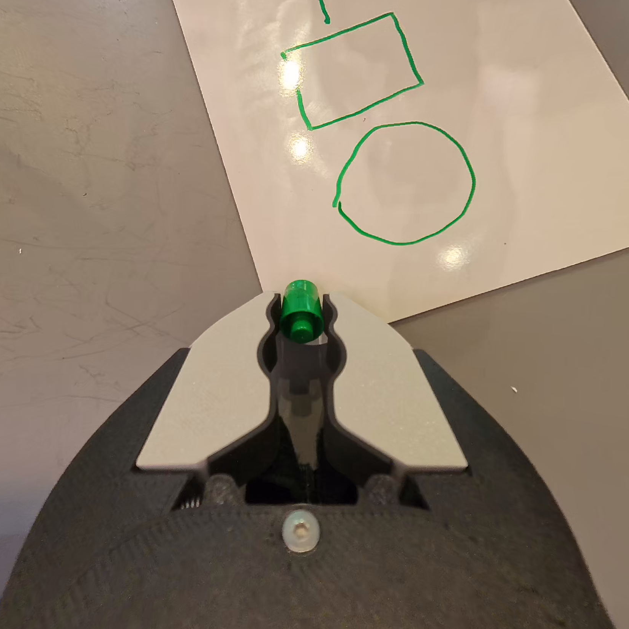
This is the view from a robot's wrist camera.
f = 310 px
Of the point at 68,207 and the green marker cap seen at 300,311, the one nearer the lens is the green marker cap seen at 300,311.
From the lens, the grey table seen at 75,192 is about 15.3 cm away.
Measured point to point, the green marker cap seen at 300,311 and the point at 68,207 are 13.4 cm apart.
The distance from the camera to the point at 311,221 exceeds that to the point at 222,396 by 8.2 cm.
Between the point at 476,38 and the point at 202,157, the one that comes first in depth is the point at 202,157.
The point at 222,396 lies at a distance from the grey table seen at 75,192 of about 15.0 cm.
